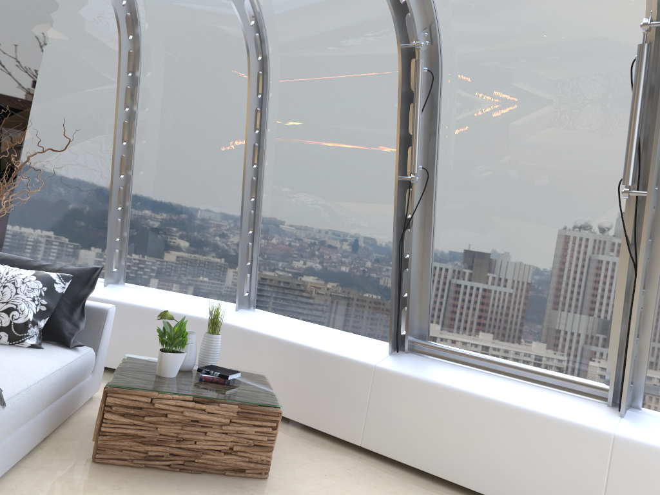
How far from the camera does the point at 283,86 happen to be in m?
4.80

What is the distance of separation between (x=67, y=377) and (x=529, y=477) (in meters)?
2.77

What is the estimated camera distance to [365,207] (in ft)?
14.8

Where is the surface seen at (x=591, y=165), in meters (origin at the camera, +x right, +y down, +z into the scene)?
(1.60, -0.50, 3.49)

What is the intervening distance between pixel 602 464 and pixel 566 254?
125 centimetres

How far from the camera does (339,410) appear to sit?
13.6 feet

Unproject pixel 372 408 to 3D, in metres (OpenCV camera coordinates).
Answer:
(0.29, 1.12, 3.99)

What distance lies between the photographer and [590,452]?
126 inches

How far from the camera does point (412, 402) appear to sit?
3827mm

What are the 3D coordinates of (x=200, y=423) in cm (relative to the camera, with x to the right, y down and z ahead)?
(-71, 97, 314)

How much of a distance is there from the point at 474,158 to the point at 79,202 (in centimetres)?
363

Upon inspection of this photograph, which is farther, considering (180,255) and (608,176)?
(180,255)

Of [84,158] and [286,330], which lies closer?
[286,330]

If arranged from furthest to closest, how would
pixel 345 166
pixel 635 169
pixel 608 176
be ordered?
pixel 345 166 → pixel 608 176 → pixel 635 169

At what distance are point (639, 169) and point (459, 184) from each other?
118 cm

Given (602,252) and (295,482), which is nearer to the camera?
(295,482)

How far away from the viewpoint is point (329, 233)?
4761mm

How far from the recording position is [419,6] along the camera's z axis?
3703mm

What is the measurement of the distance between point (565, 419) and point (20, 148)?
5.03 m

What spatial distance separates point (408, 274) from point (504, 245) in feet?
2.27

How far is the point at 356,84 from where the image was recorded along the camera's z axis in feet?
14.4

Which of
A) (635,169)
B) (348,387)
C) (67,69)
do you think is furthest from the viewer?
(67,69)

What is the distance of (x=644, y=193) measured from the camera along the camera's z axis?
10.2ft
